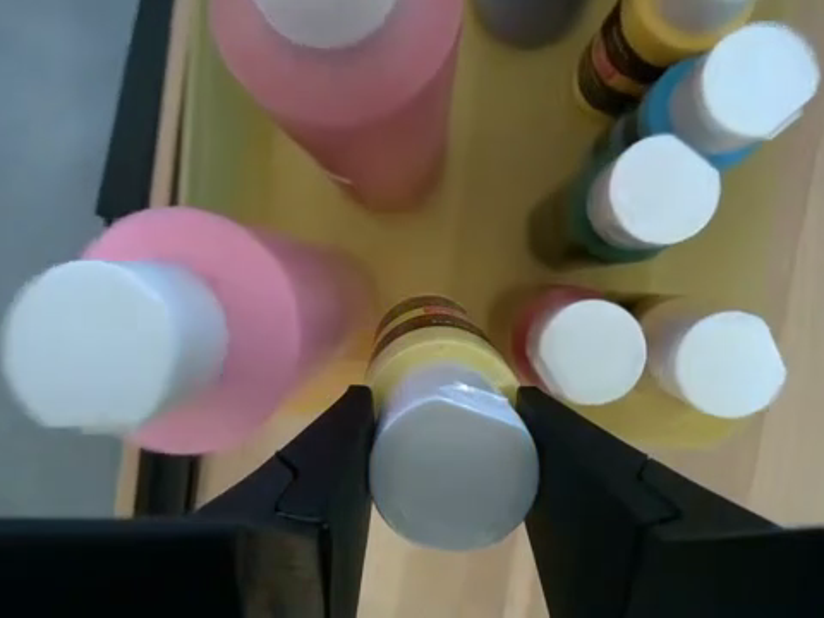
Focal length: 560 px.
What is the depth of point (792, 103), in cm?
13.3
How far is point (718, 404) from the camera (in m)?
0.137
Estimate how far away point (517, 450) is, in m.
0.084
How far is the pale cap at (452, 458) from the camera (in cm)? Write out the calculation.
Physical span ≈ 2.5 cm
Opposite edges: (377, 438), (536, 481)
Span in pixels = √((536 - 377)² + (481 - 438)²) = 165 px
Depth = focal length · physical span / span in pixels = 560 · 2.5 / 165 = 8.5 cm
